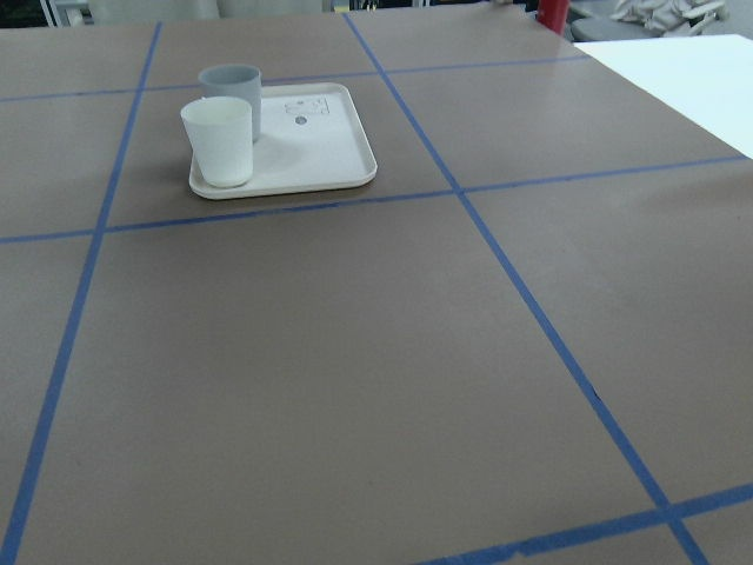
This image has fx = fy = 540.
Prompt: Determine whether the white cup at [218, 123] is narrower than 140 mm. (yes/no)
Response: yes

